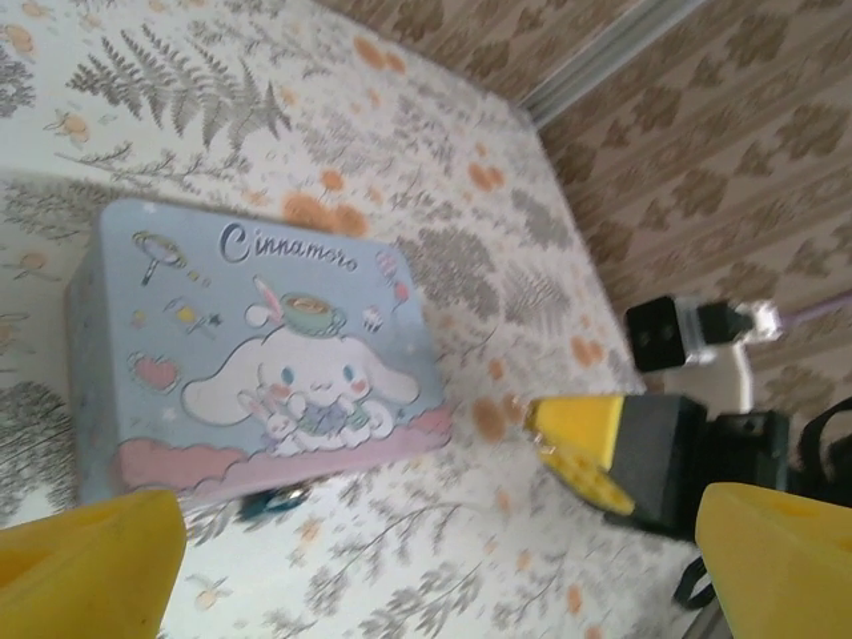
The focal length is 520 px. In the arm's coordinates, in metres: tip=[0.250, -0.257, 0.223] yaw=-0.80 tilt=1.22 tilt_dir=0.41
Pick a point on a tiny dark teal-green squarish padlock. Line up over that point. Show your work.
Tiny dark teal-green squarish padlock: at (273, 501)
Where the gripper would land: (100, 611)
Offset right in the picture: about 0.053 m
Offset up in the picture: about 0.049 m
Picture right, in the arm's axes = (cos(yaw), sin(yaw)) = (cos(-0.80), sin(-0.80)) = (0.697, -0.717)
Picture up, in the arm's axes = (-sin(yaw), cos(yaw)) = (0.717, 0.697)
Move = offset right * picture right + offset up * picture up = 0.053 * (0.697, -0.717) + 0.049 * (0.717, 0.697) = (0.072, -0.004) m
Target = tip + move = (0.250, -0.257) + (0.072, -0.004) = (0.322, -0.261) m
Length of the move = sqrt(0.072^2 + (-0.004)^2) = 0.072 m
Lined up already (within 0.02 m)? 0.072 >= 0.02, so no
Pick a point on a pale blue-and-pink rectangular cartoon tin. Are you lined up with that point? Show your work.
Pale blue-and-pink rectangular cartoon tin: at (254, 346)
Where the gripper would land: (100, 611)
Offset right in the picture: about 0.010 m
Offset up in the picture: about 0.099 m
Picture right, in the arm's axes = (cos(yaw), sin(yaw)) = (cos(-0.80), sin(-0.80)) = (0.697, -0.717)
Picture up, in the arm's axes = (-sin(yaw), cos(yaw)) = (0.717, 0.697)
Move = offset right * picture right + offset up * picture up = 0.010 * (0.697, -0.717) + 0.099 * (0.717, 0.697) = (0.078, 0.062) m
Target = tip + move = (0.250, -0.257) + (0.078, 0.062) = (0.328, -0.195) m
Length of the move = sqrt(0.078^2 + 0.062^2) = 0.100 m
Lined up (within 0.02 m)? 0.100 >= 0.02, so no
